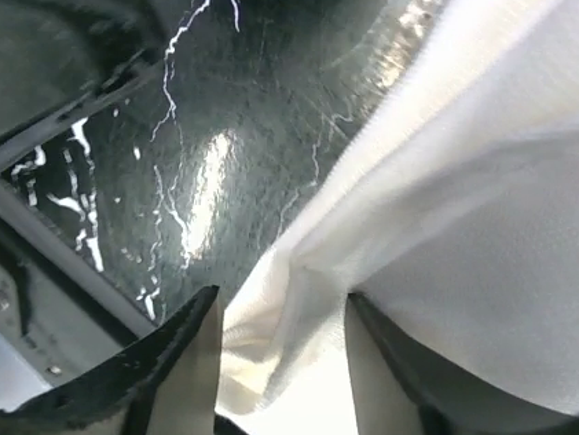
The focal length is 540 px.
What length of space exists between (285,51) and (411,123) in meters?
0.04

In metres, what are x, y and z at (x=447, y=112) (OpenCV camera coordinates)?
(0.032, -0.021, 0.110)

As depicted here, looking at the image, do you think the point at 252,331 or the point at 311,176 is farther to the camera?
the point at 252,331

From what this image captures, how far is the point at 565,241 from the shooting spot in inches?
4.41

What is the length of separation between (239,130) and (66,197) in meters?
0.12

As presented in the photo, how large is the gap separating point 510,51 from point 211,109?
8.6cm

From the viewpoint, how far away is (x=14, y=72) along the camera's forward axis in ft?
0.30

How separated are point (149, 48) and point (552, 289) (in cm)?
9.8

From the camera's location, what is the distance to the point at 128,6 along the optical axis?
9.2 centimetres

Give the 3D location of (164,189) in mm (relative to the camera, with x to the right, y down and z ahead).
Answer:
(-44, -10, 189)

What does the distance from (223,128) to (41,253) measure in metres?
0.17

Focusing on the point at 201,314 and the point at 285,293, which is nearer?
the point at 201,314

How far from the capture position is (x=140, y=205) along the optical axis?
20.3 cm

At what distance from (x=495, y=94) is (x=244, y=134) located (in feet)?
0.24

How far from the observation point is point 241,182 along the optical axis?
6.46 inches

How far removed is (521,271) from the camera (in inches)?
4.75

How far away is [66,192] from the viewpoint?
23.1 centimetres

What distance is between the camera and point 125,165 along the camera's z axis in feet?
0.64

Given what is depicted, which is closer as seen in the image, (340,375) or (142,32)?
(142,32)

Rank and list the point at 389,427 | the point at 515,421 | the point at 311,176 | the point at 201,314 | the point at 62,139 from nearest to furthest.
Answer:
the point at 515,421 < the point at 389,427 < the point at 201,314 < the point at 311,176 < the point at 62,139

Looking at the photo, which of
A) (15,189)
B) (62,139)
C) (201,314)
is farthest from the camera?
(15,189)

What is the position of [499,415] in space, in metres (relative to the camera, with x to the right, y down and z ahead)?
(0.027, 0.025, 0.067)

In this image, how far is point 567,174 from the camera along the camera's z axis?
0.10m
